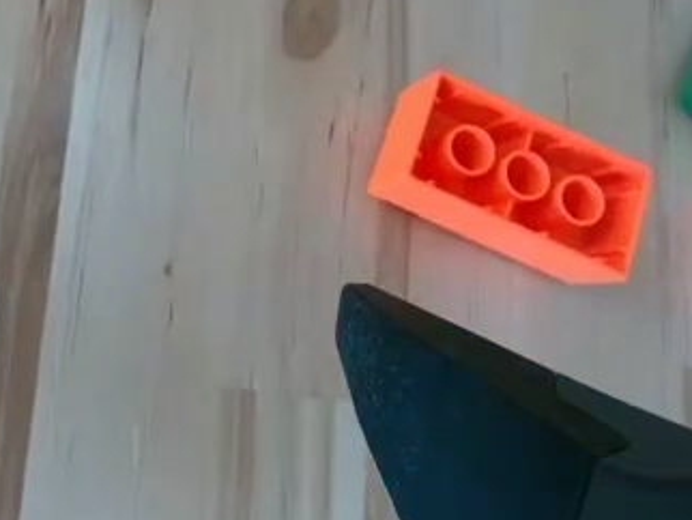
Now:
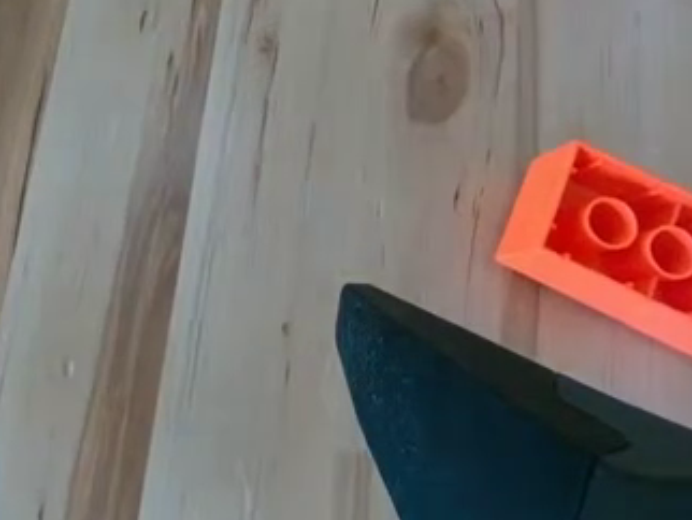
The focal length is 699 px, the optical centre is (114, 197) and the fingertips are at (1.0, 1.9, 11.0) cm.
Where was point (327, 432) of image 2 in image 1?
[211, 370]
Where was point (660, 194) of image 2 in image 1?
[515, 120]
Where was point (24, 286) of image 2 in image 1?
out of view
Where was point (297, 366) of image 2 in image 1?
[181, 306]
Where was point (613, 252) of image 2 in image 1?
[473, 178]
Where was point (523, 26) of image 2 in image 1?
out of view
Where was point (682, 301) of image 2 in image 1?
[535, 221]
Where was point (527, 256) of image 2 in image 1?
[397, 186]
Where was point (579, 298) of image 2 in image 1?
[445, 225]
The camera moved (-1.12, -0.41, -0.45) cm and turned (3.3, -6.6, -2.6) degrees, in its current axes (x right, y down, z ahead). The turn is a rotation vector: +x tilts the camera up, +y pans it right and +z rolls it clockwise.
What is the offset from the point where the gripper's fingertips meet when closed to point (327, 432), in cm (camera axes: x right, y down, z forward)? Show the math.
Match in image 1: (211, 370)
Lens distortion: small
Without the rotation = (211, 370) rotated by (-3.3, 6.6, 2.6) degrees = (288, 424)
Disparity in x = 288 − 327 = -39 px
Pixels from centre = 288 − 114 = 174 px
Depth = (focal length × move right − pixels from centre × move ahead) ÷ disparity = (699 × (-1.12) − 174 × (-0.45)) ÷ (-39) = (-782.88 − (-78.3)) ÷ (-39) = -704.58 ÷ (-39) = 18.1 cm
Right of the camera = (x − centre x) × depth ÷ focal length = (327 − 114) × 18.1 ÷ 699 = 5.5 cm
Down from the camera = (y − centre y) × depth ÷ focal length = (432 − 197) × 18.1 ÷ 699 = 6.1 cm
Offset = (right, down, depth) − fingertips = (5.5, 6.1, 18.1) − (1.0, 1.9, 11.0) = (4.5, 4.2, 7.1) cm
Between the fingers? no
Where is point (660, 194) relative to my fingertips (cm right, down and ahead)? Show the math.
Match in image 1: (515, 120)
Lens distortion: small, but the parallax is too slight for a reliable depth
Depth ≈ 17.2 cm
Right of the camera ≈ 13.6 cm
Down from the camera ≈ -0.1 cm
Offset = (right, down, depth) − fingertips = (13.6, -0.1, 17.2) − (1.0, 1.9, 11.0) = (12.6, -2.0, 6.2) cm
Between the fingers? no
